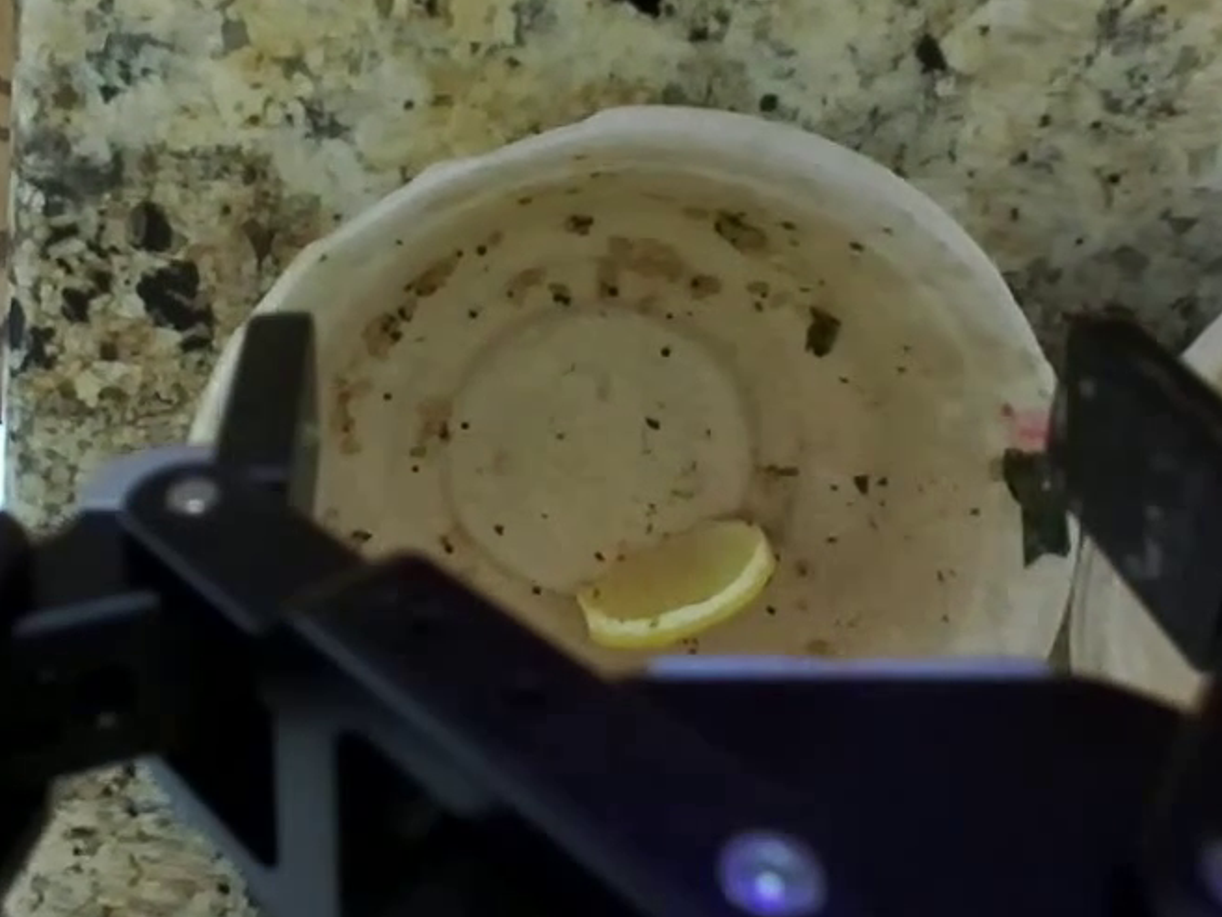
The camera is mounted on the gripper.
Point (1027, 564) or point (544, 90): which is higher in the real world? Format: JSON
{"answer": "point (1027, 564)"}
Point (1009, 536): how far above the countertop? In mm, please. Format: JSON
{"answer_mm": 52}
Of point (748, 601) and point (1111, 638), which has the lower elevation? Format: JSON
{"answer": "point (748, 601)"}
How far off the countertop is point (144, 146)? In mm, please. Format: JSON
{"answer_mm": 0}
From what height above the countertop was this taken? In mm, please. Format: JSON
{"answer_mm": 340}
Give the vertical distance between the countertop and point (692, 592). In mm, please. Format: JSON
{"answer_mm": 18}
